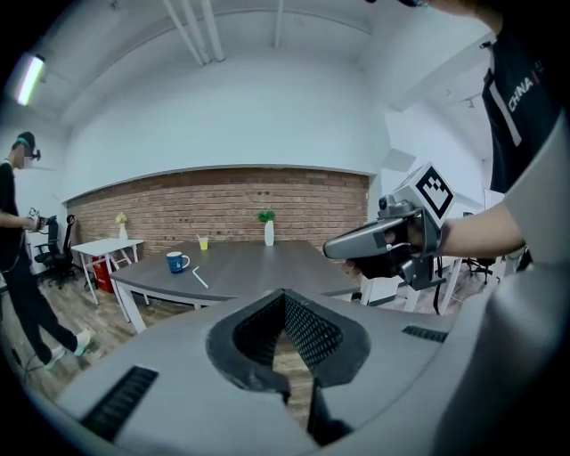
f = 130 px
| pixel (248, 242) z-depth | 118.4 cm |
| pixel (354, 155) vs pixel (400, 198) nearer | Pixel (400, 198) |
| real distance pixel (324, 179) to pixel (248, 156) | 73.6 cm |
